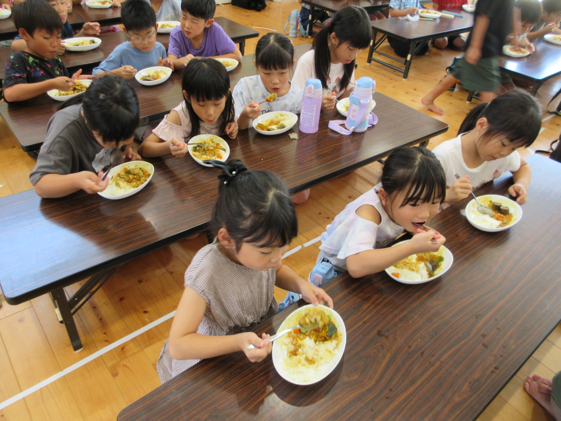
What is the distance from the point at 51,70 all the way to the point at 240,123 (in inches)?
53.8

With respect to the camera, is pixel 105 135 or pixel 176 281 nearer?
pixel 105 135

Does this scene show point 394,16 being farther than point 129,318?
Yes

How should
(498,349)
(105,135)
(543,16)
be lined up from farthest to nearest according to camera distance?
(543,16)
(105,135)
(498,349)

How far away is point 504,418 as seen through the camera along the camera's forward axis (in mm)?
1500

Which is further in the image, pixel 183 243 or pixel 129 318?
pixel 183 243

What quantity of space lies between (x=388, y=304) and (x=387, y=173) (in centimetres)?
46

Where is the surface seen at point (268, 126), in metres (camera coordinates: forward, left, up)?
(1.92, 0.07, 0.48)

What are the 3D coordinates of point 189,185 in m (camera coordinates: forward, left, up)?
(1.47, 0.40, 0.11)

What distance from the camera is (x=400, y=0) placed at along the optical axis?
4.70 meters

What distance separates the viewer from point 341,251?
1.19m

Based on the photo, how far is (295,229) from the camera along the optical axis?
2.99 feet

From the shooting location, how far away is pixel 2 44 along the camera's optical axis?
2.88m

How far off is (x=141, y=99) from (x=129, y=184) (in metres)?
0.92

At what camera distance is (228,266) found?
102 cm

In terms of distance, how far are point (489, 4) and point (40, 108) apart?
3.44m

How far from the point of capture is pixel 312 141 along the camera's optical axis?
72.4 inches

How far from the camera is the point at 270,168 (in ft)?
5.28

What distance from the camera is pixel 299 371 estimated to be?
86 centimetres

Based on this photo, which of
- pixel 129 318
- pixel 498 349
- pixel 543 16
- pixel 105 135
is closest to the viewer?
pixel 498 349

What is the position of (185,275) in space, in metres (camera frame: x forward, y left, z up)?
(0.96, 0.27, -0.18)

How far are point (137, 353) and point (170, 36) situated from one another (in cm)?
235

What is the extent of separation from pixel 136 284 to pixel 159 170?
0.77 metres
